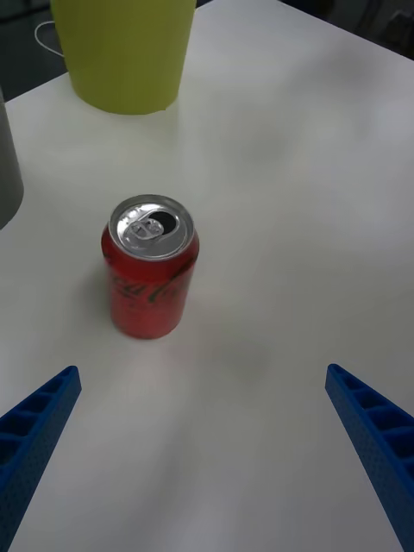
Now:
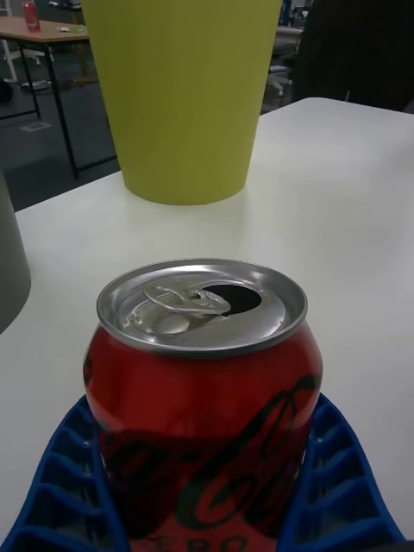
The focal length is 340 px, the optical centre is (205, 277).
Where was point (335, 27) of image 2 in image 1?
out of view
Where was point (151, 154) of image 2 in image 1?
[99, 69]
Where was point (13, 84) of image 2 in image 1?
out of view
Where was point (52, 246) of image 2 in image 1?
[26, 149]
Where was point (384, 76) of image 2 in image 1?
out of view
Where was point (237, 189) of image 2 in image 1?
[169, 102]
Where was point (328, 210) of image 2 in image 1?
[240, 123]
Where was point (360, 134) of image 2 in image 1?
[277, 45]
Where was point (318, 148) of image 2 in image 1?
[240, 59]
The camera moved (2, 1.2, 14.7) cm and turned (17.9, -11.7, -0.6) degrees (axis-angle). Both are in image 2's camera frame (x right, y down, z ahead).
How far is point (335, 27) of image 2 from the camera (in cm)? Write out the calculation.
In image 1: out of view, so can't triangulate
Depth ≈ 116.7 cm
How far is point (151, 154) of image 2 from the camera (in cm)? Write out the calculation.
In image 1: (99, 69)
Lens distortion: small
Without the rotation = (99, 69) rotated by (-17.9, 11.7, 0.6) degrees = (181, 199)
Disparity in y = 199 − 154 = 45 px
Pixels from centre = 199 − 277 = -78 px
Depth = (focal length × move down − pixels from centre × move ahead) ÷ disparity = (340 × 1.2 − (-78) × 14.7) ÷ 45 = (408 − (-1146.6)) ÷ 45 = 1554.6 ÷ 45 = 34.5 cm
